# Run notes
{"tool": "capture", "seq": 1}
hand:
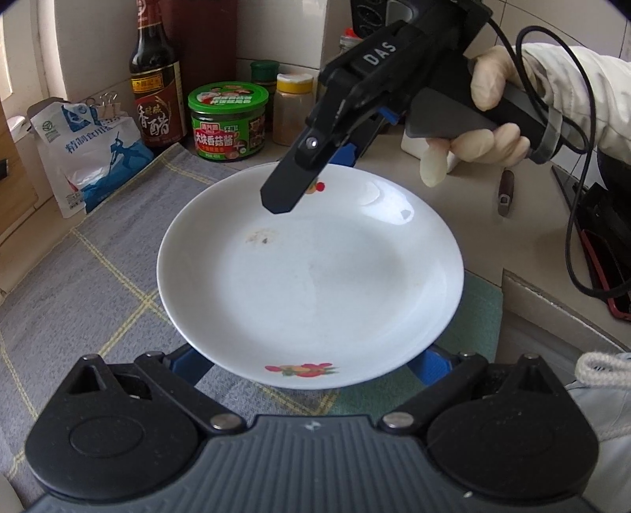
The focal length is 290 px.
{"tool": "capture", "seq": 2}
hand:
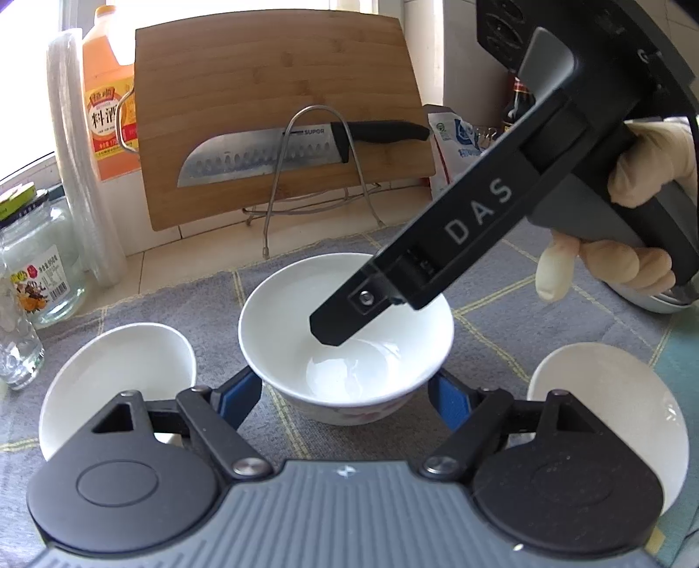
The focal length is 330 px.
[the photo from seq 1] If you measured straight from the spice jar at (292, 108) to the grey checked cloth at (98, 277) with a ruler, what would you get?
roughly 0.298 metres
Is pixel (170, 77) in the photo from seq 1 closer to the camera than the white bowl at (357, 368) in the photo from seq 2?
no
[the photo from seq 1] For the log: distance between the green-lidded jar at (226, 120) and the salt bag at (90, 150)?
roughly 0.166 metres
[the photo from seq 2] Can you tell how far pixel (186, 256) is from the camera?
roughly 0.349 metres
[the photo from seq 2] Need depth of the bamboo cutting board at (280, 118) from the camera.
roughly 0.309 metres
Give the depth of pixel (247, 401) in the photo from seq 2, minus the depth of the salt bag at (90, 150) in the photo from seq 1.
-0.122 metres
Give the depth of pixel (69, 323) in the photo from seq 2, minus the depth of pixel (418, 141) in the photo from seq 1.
-0.122 metres
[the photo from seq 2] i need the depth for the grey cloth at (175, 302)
roughly 0.273 metres
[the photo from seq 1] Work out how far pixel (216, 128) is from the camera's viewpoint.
roughly 0.304 metres
